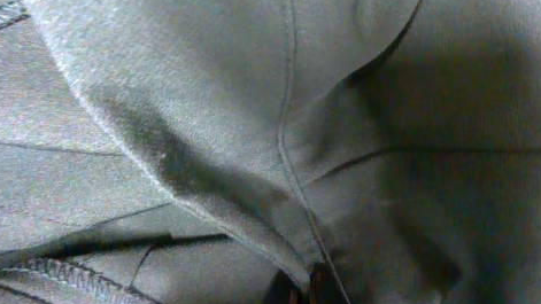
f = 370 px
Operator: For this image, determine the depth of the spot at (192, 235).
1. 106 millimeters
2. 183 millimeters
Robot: 1. 106 millimeters
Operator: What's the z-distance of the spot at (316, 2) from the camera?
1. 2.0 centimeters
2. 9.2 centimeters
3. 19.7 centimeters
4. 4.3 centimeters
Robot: 2. 9.2 centimeters
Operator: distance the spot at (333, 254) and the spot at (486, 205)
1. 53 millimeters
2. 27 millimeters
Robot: 1. 53 millimeters
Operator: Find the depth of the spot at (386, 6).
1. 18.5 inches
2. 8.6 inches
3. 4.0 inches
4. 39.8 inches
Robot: 3. 4.0 inches
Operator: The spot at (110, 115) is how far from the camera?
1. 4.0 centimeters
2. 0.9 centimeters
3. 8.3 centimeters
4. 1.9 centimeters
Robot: 3. 8.3 centimeters
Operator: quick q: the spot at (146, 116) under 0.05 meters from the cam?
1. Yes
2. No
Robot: 2. No
